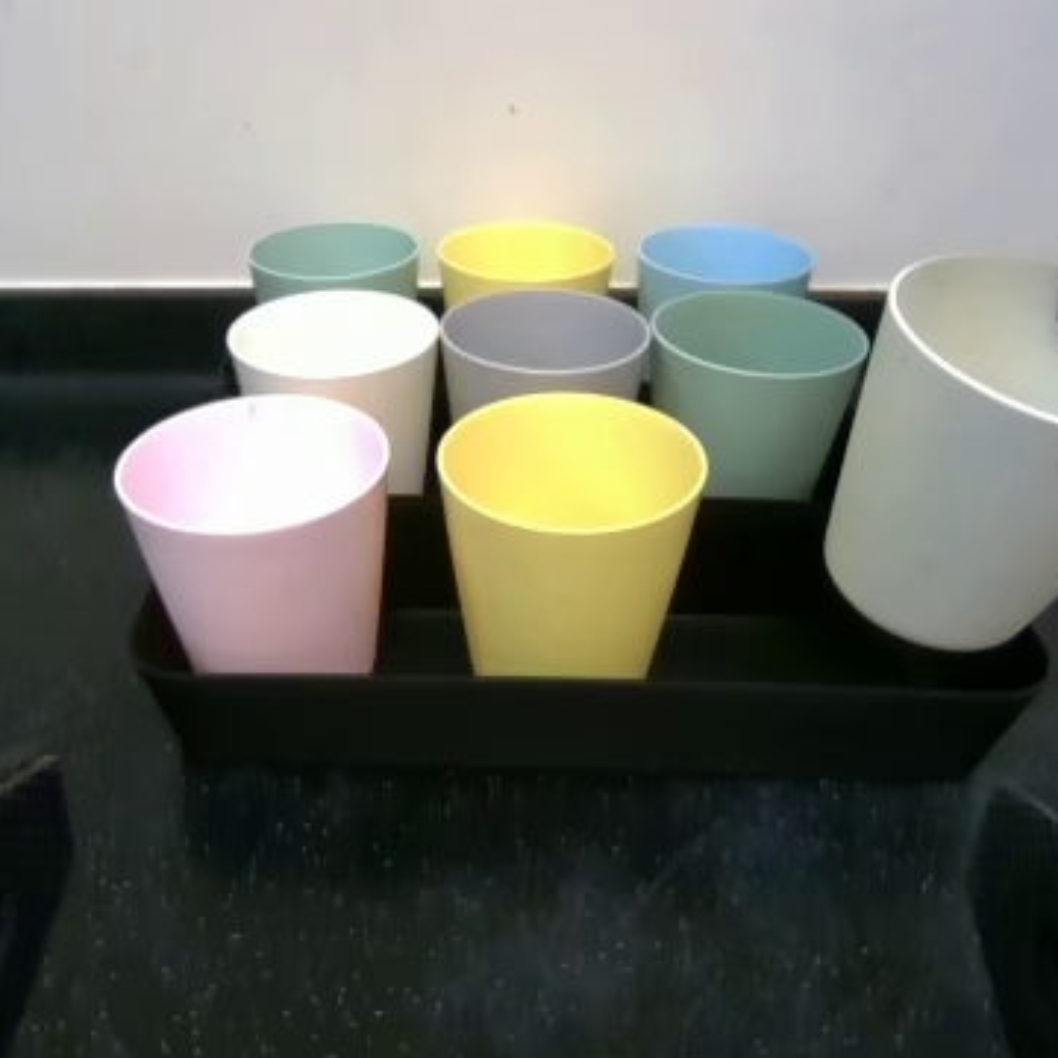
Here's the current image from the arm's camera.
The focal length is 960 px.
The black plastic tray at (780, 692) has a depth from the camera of 26 cm.
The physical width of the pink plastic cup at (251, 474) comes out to 7 cm.
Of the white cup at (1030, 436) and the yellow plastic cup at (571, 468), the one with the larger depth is the yellow plastic cup.
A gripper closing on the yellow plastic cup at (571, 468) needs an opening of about 7 cm.
